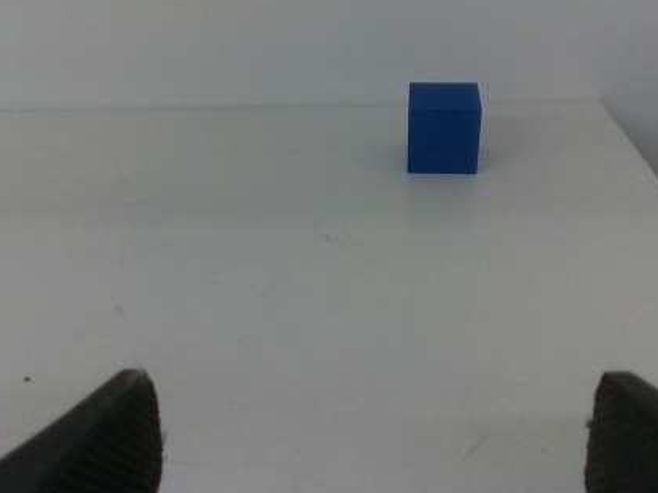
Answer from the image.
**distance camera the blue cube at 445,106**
approx. 48.9 cm

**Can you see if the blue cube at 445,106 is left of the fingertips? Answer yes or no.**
no

